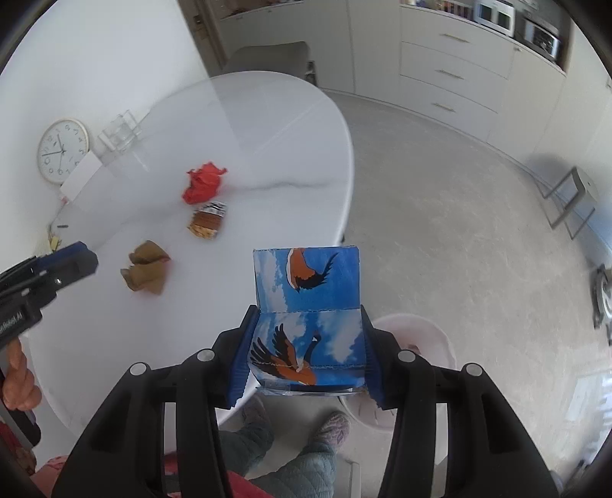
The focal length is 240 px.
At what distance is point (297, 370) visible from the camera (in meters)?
0.084

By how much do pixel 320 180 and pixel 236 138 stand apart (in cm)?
23.0

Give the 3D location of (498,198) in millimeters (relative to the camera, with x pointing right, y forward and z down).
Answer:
(1242, 1110, -345)

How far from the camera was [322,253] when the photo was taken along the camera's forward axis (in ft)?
0.330

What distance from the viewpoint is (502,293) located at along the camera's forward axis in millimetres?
872

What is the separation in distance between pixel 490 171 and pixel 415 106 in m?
0.786

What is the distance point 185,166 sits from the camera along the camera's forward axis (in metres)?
0.430

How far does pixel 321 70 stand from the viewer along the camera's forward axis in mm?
1688

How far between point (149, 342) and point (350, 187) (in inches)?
14.70

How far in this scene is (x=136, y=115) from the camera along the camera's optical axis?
0.675 metres

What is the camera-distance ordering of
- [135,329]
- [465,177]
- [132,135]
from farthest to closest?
[465,177]
[132,135]
[135,329]

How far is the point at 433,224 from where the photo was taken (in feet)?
3.638

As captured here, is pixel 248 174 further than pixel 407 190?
No

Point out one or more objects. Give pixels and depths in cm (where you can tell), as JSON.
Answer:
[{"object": "clock", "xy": [63, 150]}, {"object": "glass jug", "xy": [121, 134]}, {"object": "pink bin", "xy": [428, 341], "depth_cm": 45.4}]

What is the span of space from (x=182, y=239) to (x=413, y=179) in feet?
4.302

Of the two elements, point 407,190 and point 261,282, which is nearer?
point 261,282

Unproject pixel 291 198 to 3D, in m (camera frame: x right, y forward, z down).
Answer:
(-0.020, 0.337, -0.078)

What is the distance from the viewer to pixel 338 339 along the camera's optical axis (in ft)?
0.298
